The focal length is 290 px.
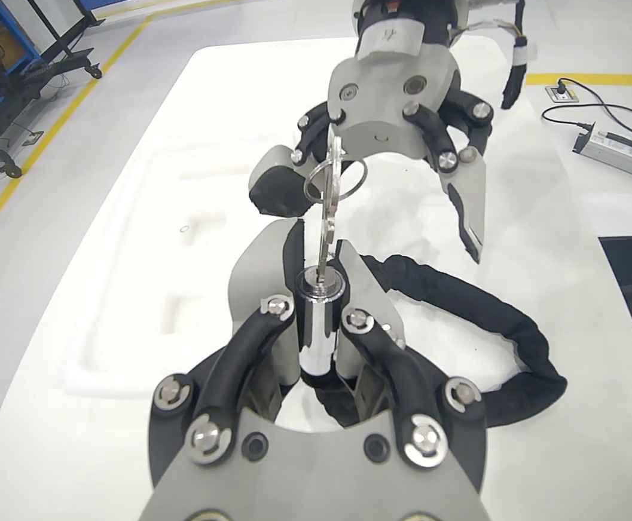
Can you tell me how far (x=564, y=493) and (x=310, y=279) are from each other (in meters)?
0.261

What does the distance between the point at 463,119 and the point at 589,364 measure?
24.2 centimetres

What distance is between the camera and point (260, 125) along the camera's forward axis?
421mm

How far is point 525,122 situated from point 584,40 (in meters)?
1.884

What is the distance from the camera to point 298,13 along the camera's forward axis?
6.427 ft

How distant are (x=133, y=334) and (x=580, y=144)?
59.89 inches

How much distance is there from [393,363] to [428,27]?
0.565 ft

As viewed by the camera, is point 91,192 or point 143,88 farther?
point 143,88

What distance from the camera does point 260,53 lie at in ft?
1.729

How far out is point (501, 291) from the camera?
0.885 feet

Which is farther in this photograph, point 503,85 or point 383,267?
point 503,85

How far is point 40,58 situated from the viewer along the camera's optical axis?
2.003m

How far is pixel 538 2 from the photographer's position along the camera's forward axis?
1.643 meters

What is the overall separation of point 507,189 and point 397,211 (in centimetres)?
13.5

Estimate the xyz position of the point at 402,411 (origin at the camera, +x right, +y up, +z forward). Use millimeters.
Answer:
(19, -34, 64)

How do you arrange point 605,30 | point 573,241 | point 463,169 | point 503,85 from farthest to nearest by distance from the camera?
point 605,30, point 503,85, point 573,241, point 463,169

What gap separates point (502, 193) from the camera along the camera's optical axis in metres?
0.324

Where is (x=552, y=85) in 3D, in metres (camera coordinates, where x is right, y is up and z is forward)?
(1.133, 0.835, 1.242)

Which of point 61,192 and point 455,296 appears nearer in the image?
point 455,296

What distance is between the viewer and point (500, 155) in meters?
0.352

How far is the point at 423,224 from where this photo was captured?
0.314 m

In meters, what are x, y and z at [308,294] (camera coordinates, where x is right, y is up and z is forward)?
(-0.003, -0.011, 0.097)

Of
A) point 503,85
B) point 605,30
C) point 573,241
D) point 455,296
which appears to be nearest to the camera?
point 455,296
